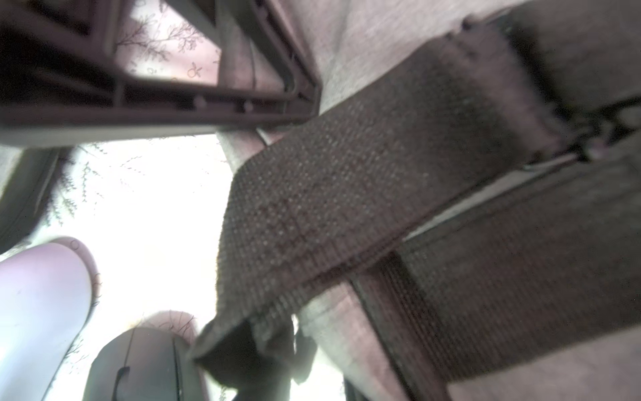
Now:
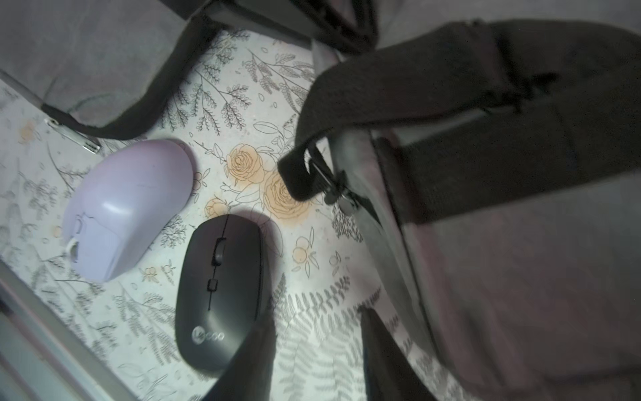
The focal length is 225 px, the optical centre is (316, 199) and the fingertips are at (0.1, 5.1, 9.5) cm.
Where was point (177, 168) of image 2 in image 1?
[65, 280]
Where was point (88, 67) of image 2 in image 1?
out of view
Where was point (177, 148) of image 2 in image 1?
[65, 252]
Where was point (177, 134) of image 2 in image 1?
[66, 230]
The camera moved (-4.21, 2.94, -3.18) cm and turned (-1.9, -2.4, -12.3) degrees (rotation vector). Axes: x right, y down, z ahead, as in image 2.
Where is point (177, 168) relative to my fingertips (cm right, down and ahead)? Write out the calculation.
Match in image 1: (65, 280)
Lens distortion: small
Without the rotation = (65, 280) rotated by (1.9, 2.4, 12.3) degrees = (77, 217)
Parallax in x = 77 - 177 = -100 px
Pixels from centre = 77 - 316 = -239 px
Depth = (focal length · move right - pixels from centre · move ahead) / parallax = (225 · (-4.21) - (-239) · (-3.18)) / (-100) = (-947.25 - 760.02) / (-100) = -1707.27 / (-100) = 17.1 cm
Right of the camera ≈ -10.6 cm
Down from the camera ≈ -2.2 cm
Offset = (right, down, depth) - fingertips = (-10.6, -2.2, 17.1) - (0.1, 5.1, 9.5) = (-10.7, -7.3, 7.6) cm
Would the fingertips close on that exact spot? no
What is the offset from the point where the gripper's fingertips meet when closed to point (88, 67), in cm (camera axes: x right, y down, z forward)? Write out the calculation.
Match in image 1: out of view, so can't triangulate
Depth ≈ 17.1 cm
Right of the camera ≈ -17.4 cm
Down from the camera ≈ -9.4 cm
Offset = (right, down, depth) - fingertips = (-17.4, -9.4, 17.1) - (0.1, 5.1, 9.5) = (-17.5, -14.5, 7.6) cm
Would the fingertips close on that exact spot? no
